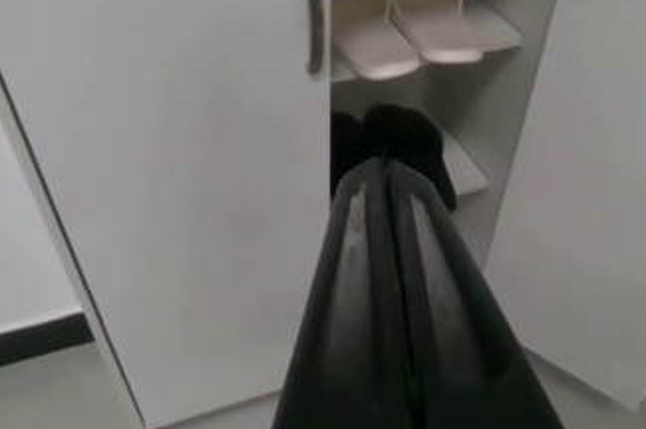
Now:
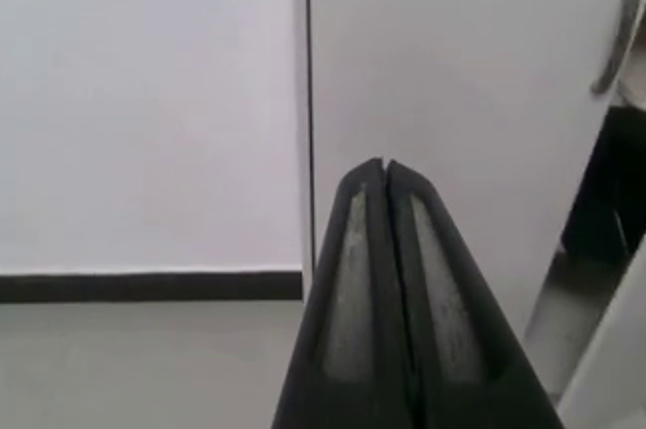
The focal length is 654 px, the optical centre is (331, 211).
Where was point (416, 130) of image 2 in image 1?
[148, 142]
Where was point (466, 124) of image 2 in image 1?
[197, 126]
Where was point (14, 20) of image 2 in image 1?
out of view
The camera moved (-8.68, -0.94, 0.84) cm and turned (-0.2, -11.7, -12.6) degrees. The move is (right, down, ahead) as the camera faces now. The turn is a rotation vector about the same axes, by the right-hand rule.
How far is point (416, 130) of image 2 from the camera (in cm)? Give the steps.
In image 1: (148, 142)
Lens distortion: small
With the camera's turn undone = (148, 142) rotated by (0.2, 11.7, 12.6) degrees = (304, 119)
Parallax in x = 304 - 416 = -112 px
Pixels from centre = 304 - 331 = -27 px
Depth = (focal length * move right - pixels from centre * move ahead) / parallax = (654 * (-8.68) - (-27) * 0.84) / (-112) = (-5676.72 - (-22.68)) / (-112) = -5654.04 / (-112) = 50.5 cm
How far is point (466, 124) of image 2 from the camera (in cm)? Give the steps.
In image 1: (197, 126)
Lens distortion: small
With the camera's turn undone = (197, 126) rotated by (0.2, 11.7, 12.6) degrees = (353, 113)
Parallax in x = 353 - 466 = -113 px
Pixels from centre = 353 - 331 = 22 px
Depth = (focal length * move right - pixels from centre * move ahead) / parallax = (654 * (-8.68) - 22 * 0.84) / (-113) = (-5676.72 - 18.48) / (-113) = -5695.2 / (-113) = 50.4 cm
